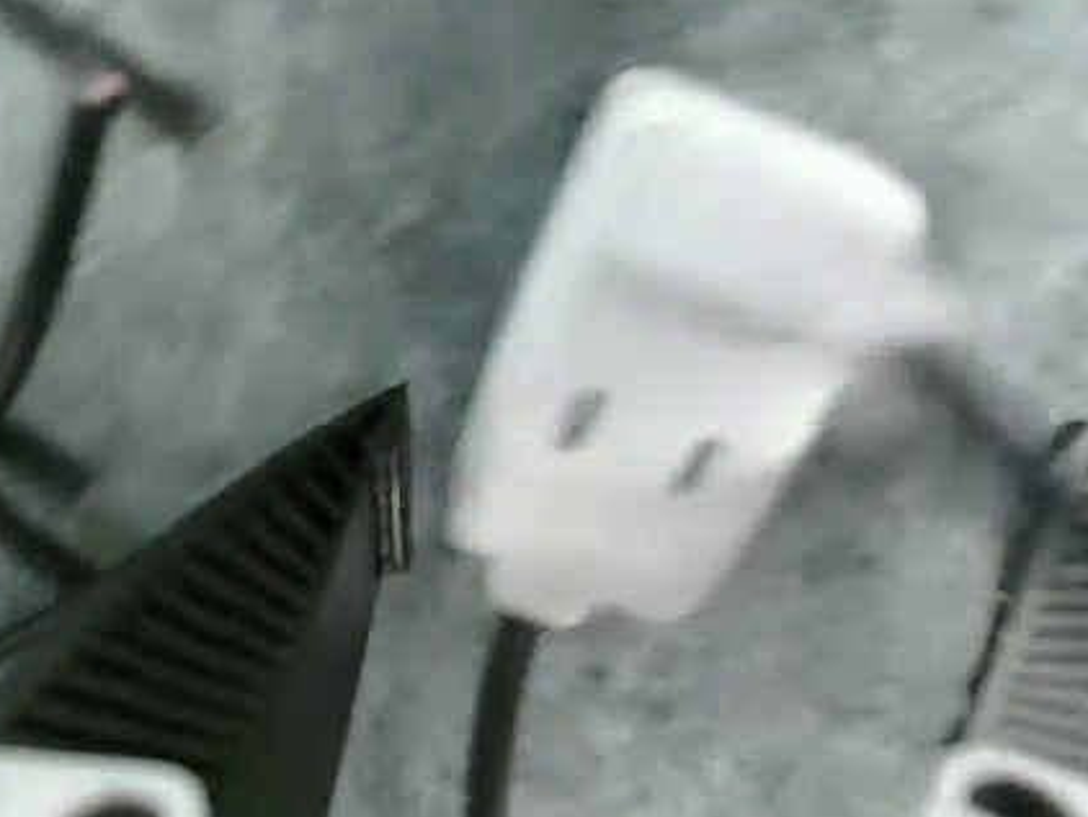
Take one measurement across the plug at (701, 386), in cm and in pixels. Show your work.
Real span ≈ 5.4 cm
Edges: (606, 606), (811, 133)
Apparent span = sqrt((811 - 606)^2 + (606 - 133)^2) = 516 px
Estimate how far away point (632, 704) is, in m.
0.14
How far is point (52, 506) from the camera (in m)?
0.14
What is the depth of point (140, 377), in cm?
13.5
